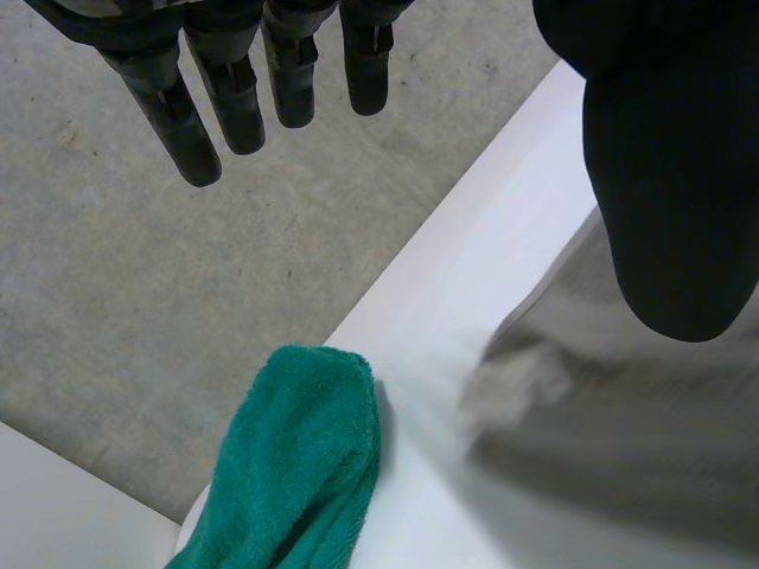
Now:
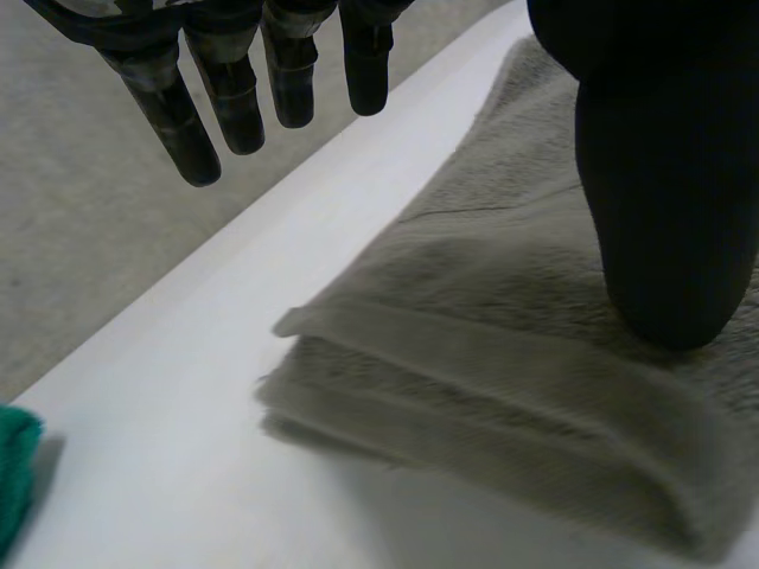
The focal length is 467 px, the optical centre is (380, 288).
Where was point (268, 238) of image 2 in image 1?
[509, 190]
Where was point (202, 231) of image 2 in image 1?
[423, 208]
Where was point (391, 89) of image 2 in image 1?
hidden
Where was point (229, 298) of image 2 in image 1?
[495, 243]
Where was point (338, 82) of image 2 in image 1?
[527, 37]
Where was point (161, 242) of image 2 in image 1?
[391, 223]
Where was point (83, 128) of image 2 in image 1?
[321, 134]
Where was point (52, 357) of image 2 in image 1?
[321, 334]
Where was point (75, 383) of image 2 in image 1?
[358, 346]
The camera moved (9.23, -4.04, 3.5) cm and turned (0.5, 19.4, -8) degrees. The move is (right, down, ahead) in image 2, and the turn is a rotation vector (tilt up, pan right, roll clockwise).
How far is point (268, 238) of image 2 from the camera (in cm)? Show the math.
Match in image 1: (509, 190)
Lens distortion: small
Corrected for the turn = (509, 190) rotated by (-0.5, -19.4, 8) degrees = (360, 205)
Shift in x = 360 - 268 = 92 px
Pixels from centre = 360 - 380 = -20 px
Depth = (focal length * move right - pixels from centre * move ahead) / shift = (467 * 9.23 - (-20) * 3.5) / 92 = (4310.41 - (-70)) / 92 = 4380.41 / 92 = 47.6 cm
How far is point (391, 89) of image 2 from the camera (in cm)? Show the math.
Match in image 1: hidden, so can't triangulate
Estimated depth: about 76.3 cm
